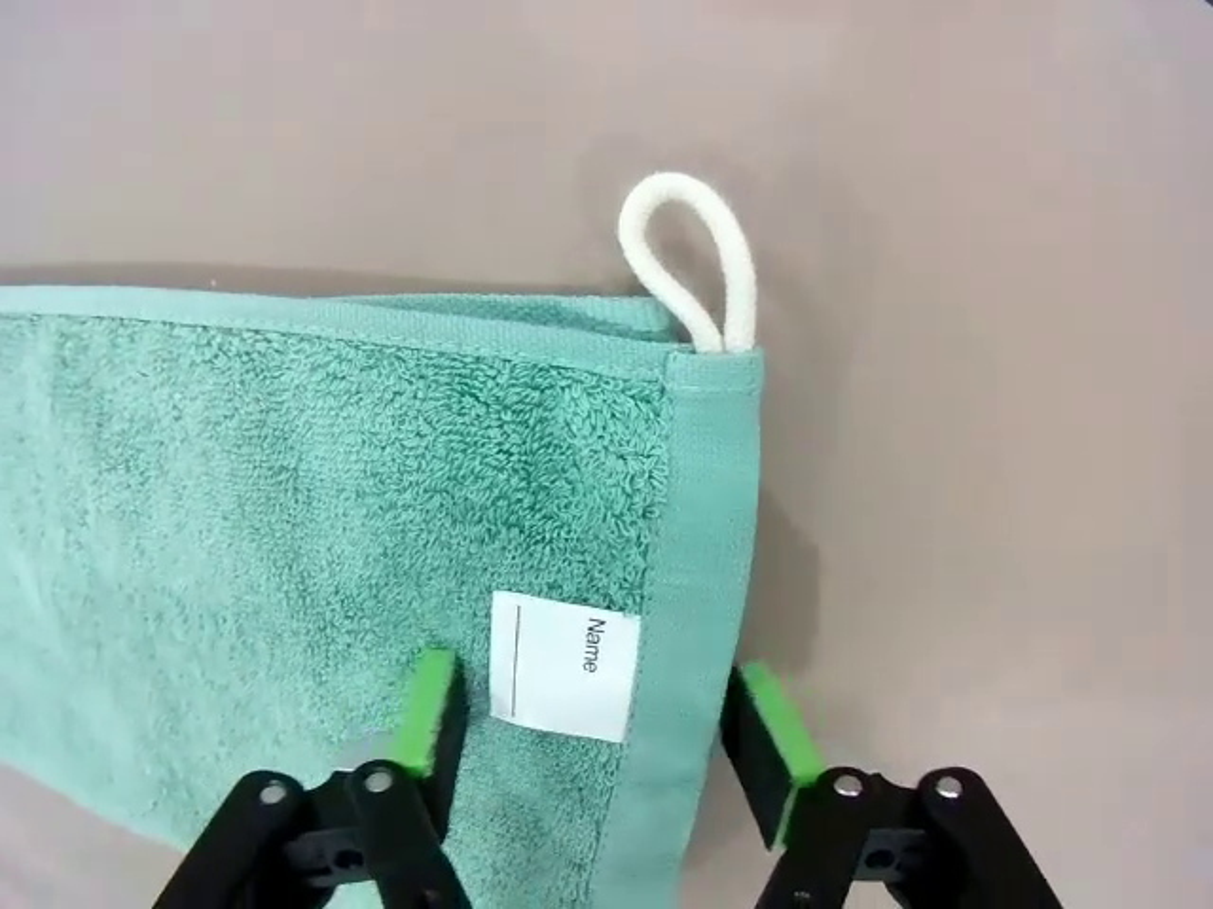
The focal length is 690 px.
1. Hooking the towel @ [271, 497] and towing it rightward across the picture would take it which way, toward the centre or away from the centre?
toward the centre
2. Reading the photo right to left like a line of Arabic text, do you come to the towel @ [271, 497] before or after the photo's centre?
after
